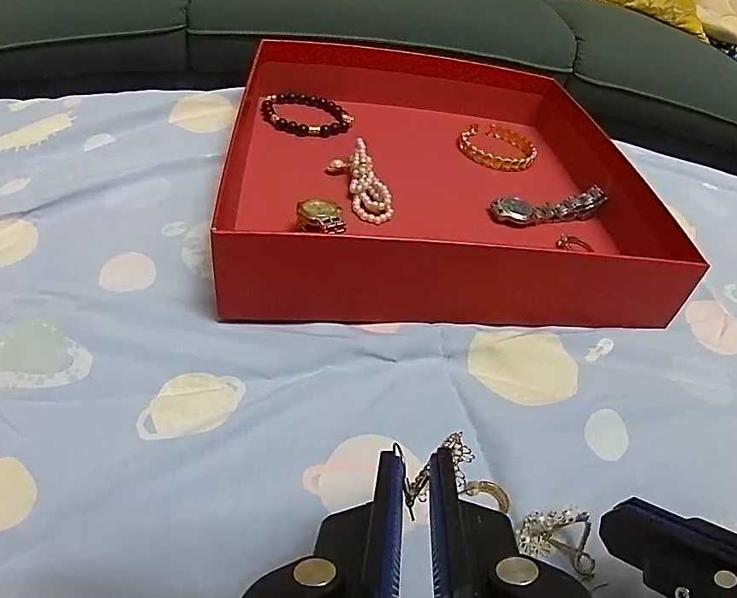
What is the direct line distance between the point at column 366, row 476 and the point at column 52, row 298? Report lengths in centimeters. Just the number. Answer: 16.9
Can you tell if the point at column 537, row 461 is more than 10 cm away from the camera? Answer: yes
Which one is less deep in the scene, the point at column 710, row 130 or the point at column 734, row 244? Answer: point at column 734, row 244
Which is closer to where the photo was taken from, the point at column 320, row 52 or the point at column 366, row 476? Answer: point at column 366, row 476
